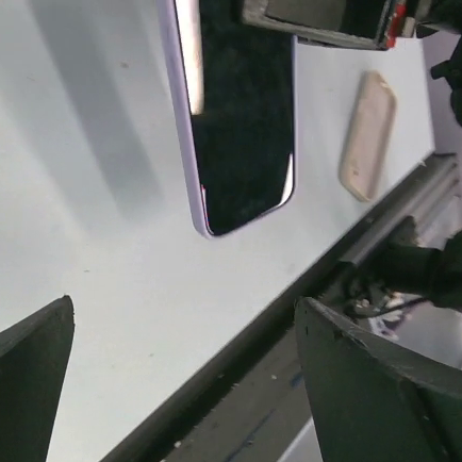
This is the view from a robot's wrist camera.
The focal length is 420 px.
Input: Report the depth value at the phone at (230, 68).
Output: Roughly 0.203 meters
Input: left shift needed to align gripper with the phone at (230, 68)? Write 1 for yes and 0 for no.
Output: 0
